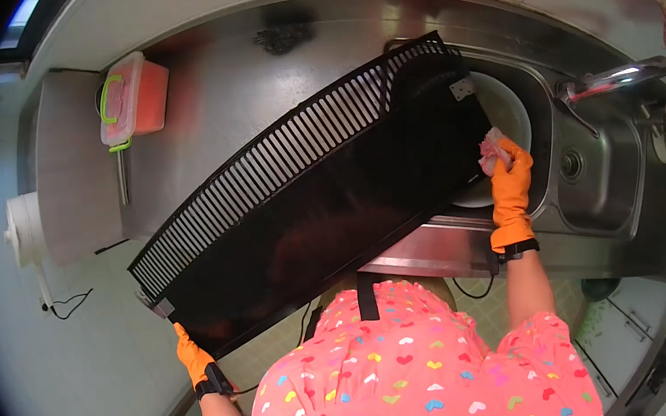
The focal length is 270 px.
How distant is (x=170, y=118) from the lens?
0.592 meters

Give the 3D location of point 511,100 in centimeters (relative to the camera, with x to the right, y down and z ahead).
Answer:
(39.1, -25.4, 47.9)

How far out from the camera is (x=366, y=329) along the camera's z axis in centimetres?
32.1

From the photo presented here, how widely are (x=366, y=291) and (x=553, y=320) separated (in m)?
0.338

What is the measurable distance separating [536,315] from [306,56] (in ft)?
1.985

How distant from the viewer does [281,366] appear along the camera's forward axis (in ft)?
0.898

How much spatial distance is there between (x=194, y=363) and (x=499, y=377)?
568 mm

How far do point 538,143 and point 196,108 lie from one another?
801 millimetres

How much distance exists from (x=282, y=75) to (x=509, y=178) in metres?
0.478

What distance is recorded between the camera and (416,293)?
493mm

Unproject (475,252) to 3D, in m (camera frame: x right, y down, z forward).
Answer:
(0.317, 0.099, 0.541)

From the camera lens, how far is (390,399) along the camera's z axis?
0.605 feet

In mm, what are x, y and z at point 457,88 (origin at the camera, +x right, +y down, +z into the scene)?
(230, -235, 445)

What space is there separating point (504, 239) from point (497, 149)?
0.167 meters

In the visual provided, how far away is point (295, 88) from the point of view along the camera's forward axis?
0.505 m

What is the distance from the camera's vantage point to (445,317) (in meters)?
0.287

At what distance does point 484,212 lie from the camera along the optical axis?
0.492m

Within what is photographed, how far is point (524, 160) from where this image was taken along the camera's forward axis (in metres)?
0.373
